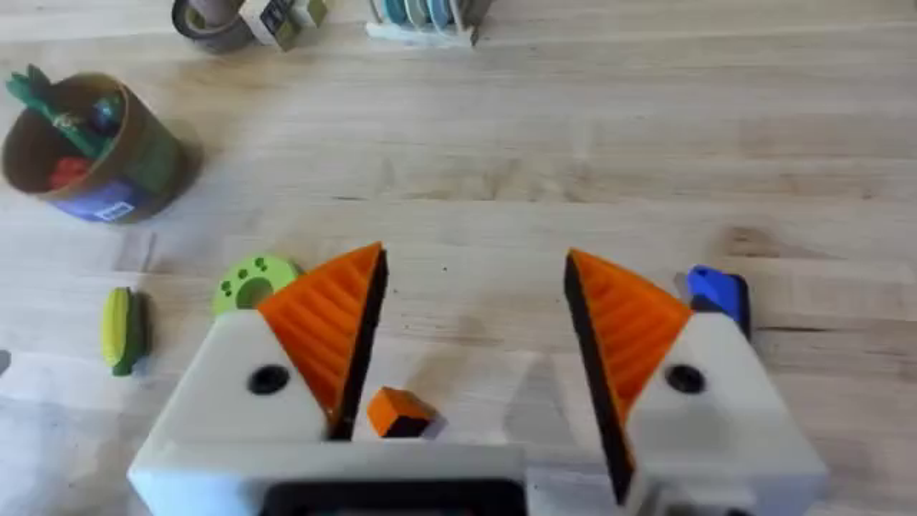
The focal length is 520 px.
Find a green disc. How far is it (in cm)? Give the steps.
Location: (262, 273)
Endpoints: (212, 308), (283, 259)
Size in pixels = √((283 - 212)² + (308 - 259)²) = 86 px
True size ≈ 8.3 cm
Distance from the camera = focal length × true size / size in pixels = 520 × 8.3 / 86 = 50.2 cm
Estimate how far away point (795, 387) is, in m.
0.39
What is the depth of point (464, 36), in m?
0.55
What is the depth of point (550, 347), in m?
0.43
